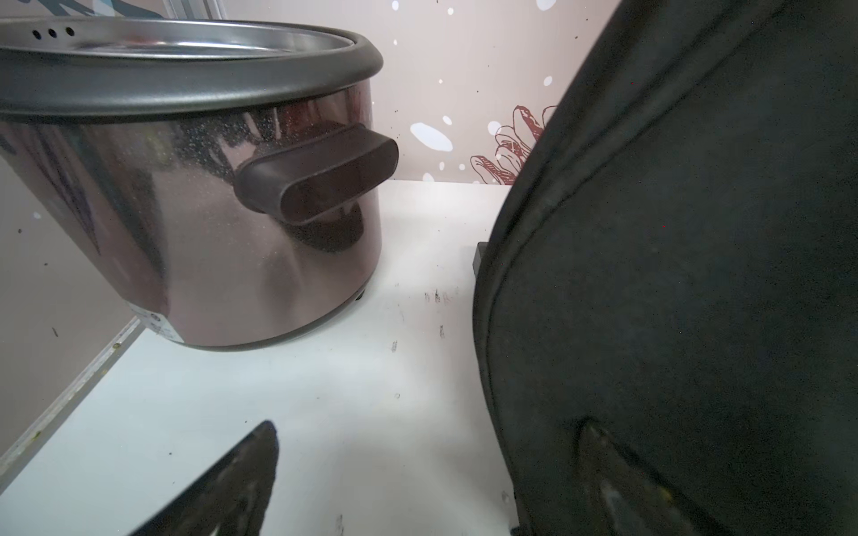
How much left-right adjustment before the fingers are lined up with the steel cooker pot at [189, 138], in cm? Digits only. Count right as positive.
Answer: -9.4
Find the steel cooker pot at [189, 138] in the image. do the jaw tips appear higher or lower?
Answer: lower
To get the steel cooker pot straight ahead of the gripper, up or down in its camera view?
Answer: up
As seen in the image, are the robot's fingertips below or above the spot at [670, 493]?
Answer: above
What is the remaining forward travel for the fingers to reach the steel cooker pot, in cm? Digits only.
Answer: 6.5
